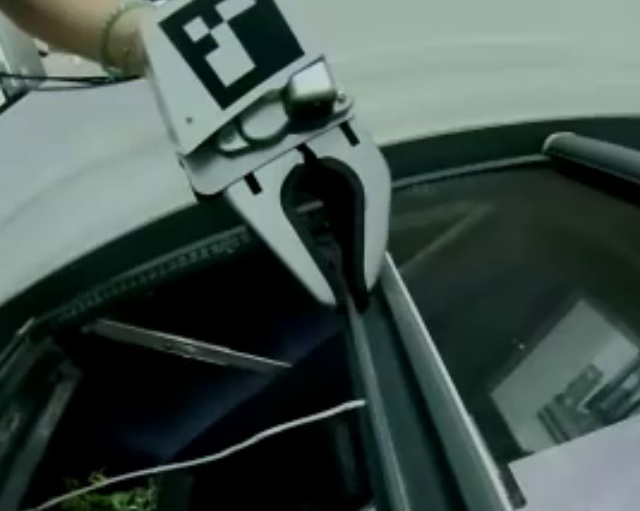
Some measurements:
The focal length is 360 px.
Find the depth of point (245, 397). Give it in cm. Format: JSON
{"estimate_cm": 56.5}
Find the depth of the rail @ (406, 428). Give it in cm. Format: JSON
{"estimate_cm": 12.9}
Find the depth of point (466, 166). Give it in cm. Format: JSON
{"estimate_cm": 45.7}
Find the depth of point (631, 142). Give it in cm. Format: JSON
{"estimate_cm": 47.0}
